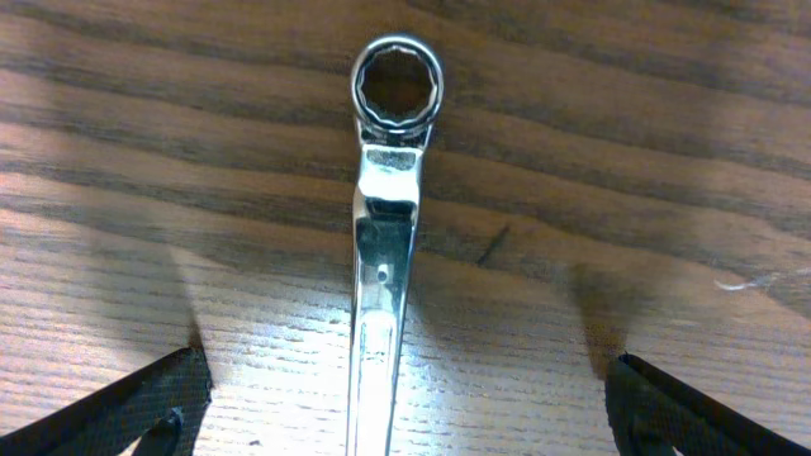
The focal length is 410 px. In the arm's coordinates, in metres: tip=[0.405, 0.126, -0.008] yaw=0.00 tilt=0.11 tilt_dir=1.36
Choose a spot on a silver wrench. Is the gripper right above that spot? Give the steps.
Silver wrench: pixel (395, 127)
Spot straight below the gripper: (403, 369)
Offset right in the picture: about -0.002 m
Offset up in the picture: about 0.056 m
Picture right, in the arm's axes = (cos(yaw), sin(yaw)) = (cos(0.00), sin(0.00)) = (1.000, 0.000)
Picture up, in the arm's axes = (-sin(yaw), cos(yaw)) = (0.000, 1.000)
Move = offset right * picture right + offset up * picture up = -0.002 * (1.000, 0.000) + 0.056 * (0.000, 1.000) = (-0.002, 0.056) m
Goal = tip + move = (0.405, 0.126) + (-0.002, 0.056) = (0.403, 0.182) m
Length of the move = sqrt((-0.002)^2 + 0.056^2) = 0.056 m
Lined up (within 0.02 m)? 0.056 >= 0.02, so no
